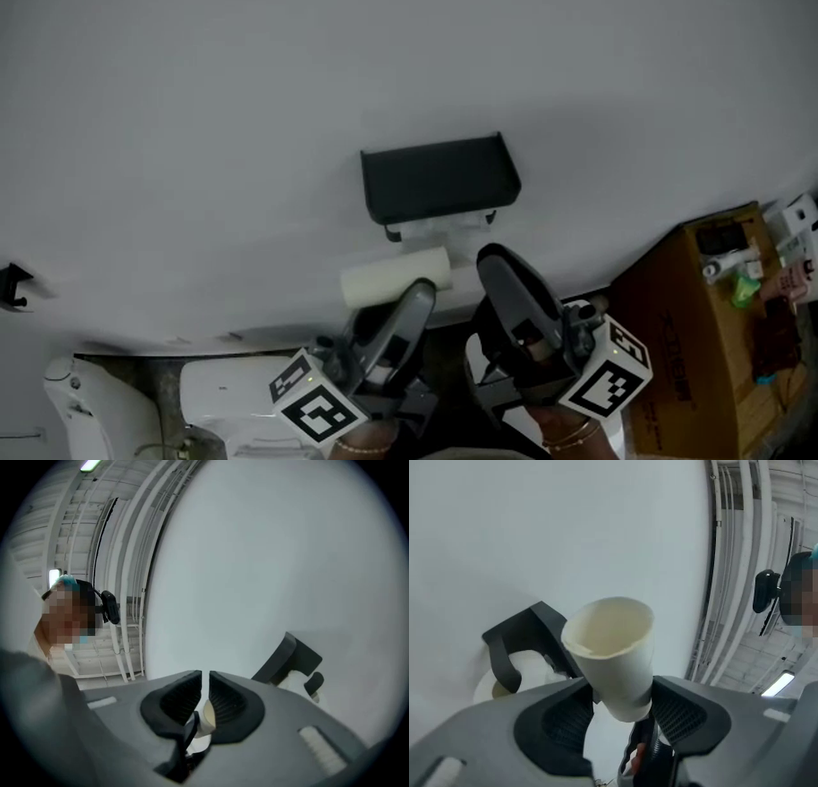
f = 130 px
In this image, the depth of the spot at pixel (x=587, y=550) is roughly 22.7 cm.
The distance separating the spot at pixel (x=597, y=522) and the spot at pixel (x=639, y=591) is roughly 22.0 cm.
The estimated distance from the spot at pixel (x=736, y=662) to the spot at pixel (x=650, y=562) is 260.9 cm.
